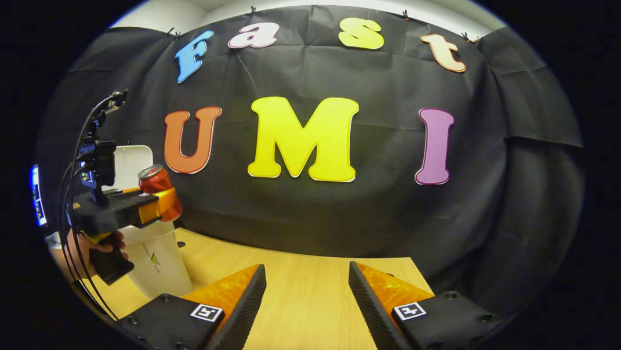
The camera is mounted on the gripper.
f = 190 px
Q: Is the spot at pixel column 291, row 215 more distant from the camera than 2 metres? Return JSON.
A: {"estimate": false}
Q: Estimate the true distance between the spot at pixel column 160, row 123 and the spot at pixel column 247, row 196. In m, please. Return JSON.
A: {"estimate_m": 0.590}
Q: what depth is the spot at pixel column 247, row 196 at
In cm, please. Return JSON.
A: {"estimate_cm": 65.1}
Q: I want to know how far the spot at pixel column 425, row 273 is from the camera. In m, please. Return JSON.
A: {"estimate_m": 0.651}
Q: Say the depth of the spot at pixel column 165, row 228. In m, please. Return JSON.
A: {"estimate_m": 0.324}
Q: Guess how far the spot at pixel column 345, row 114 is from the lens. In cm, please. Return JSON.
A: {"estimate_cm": 58.2}
